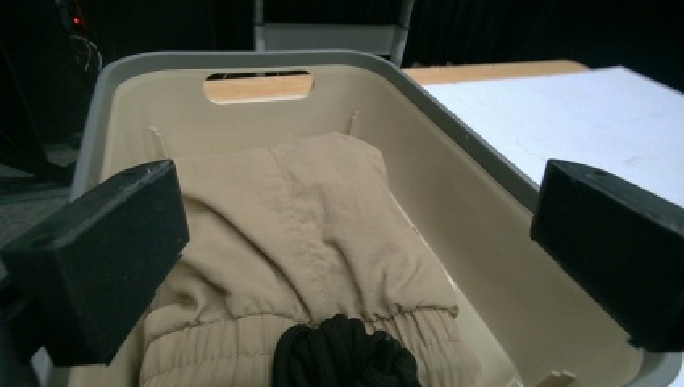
**Question:** Let me know the depth of pixel (x=60, y=345). Report lengths in cm.
**Answer:** 5.6 cm

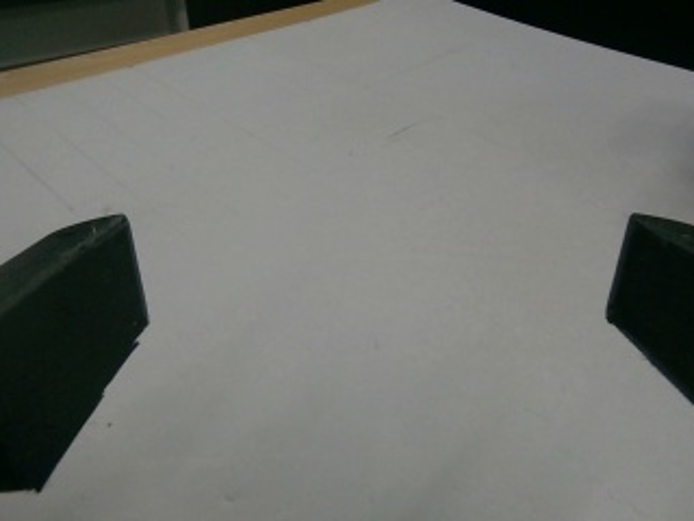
**Question:** Let me know the depth of pixel (x=664, y=287). Report lengths in cm.
**Answer:** 7.5 cm

